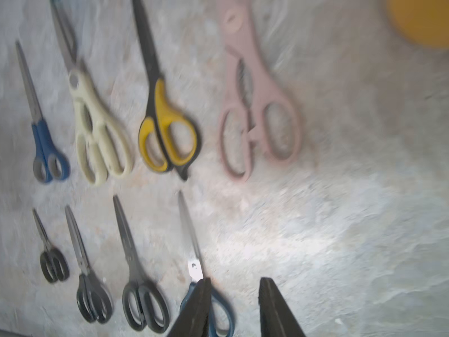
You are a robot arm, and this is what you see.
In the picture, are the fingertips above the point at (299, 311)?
Yep.
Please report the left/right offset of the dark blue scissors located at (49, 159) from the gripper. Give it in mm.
Should be 272 millimeters to the left.
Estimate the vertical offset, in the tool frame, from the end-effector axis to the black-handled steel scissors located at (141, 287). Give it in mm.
Go 151 millimeters down.
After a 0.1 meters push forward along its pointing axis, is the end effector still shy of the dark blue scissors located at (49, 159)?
Yep
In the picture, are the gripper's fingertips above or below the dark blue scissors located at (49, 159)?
In the picture, the gripper's fingertips are below the dark blue scissors located at (49, 159).
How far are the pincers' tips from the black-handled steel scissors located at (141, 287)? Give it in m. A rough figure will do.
roughly 0.22 meters
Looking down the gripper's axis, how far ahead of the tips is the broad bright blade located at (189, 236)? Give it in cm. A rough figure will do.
Roughly 10 centimeters.
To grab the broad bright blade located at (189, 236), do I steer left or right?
I'd say left.
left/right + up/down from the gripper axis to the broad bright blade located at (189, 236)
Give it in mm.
Go 56 millimeters to the left and 71 millimeters down.
